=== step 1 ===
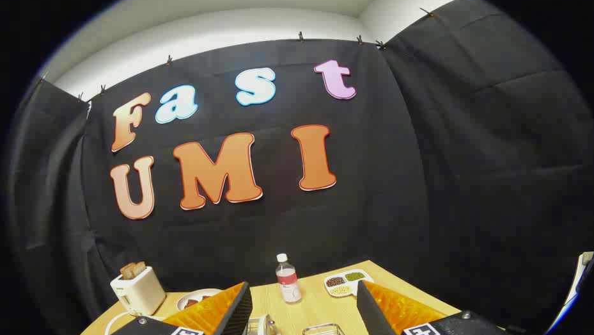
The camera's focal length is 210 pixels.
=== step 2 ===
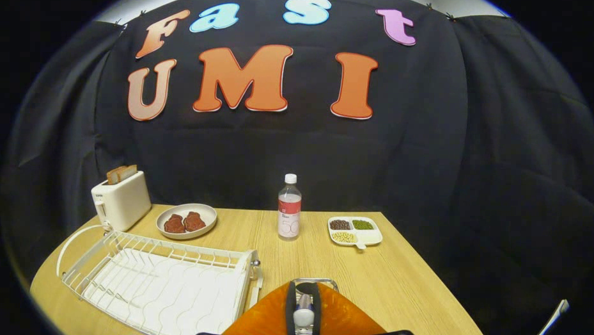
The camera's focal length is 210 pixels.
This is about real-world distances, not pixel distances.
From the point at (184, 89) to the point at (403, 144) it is 0.870 m.
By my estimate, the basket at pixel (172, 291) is 0.277 m from the camera.
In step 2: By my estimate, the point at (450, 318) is 0.201 m from the camera.
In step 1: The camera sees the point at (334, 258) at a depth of 0.788 m.
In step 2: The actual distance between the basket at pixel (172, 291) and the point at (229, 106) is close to 0.659 m.
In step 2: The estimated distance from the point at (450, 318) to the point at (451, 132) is 0.737 m.
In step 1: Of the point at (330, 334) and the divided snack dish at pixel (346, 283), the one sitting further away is the divided snack dish at pixel (346, 283).
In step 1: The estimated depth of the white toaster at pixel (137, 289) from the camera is 0.386 m.
